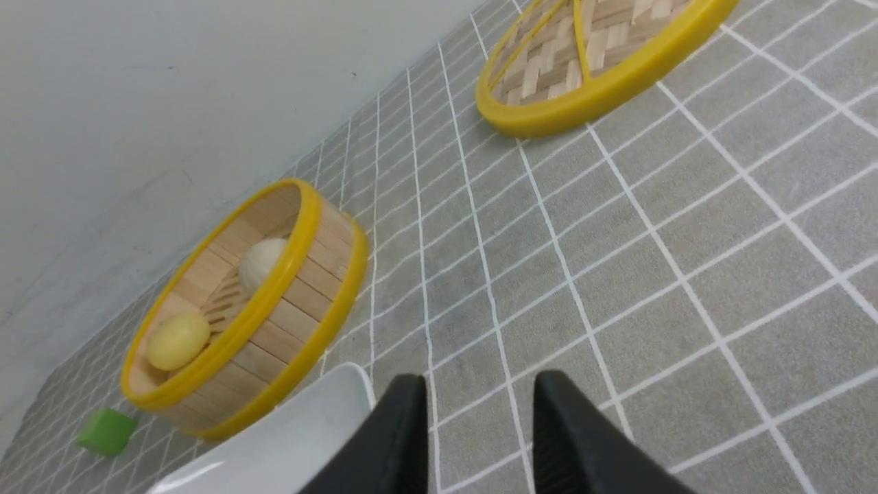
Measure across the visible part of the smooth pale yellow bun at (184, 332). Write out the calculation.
True span: about 6.4 cm
Edge pixels: (152, 365), (202, 315)
Span in the image = sqrt((202 - 152)^2 + (365 - 315)^2) = 71 px
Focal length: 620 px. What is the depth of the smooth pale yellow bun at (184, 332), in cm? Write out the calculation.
Depth = focal length * true span / span in the image = 620 * 6.4 / 71 = 55.9 cm
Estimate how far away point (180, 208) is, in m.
0.859
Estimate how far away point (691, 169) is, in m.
0.317
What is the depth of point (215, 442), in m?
0.481
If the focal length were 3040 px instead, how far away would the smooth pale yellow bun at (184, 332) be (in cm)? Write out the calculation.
Depth = focal length * true span / span in the image = 3040 * 6.4 / 71 = 274.0 cm
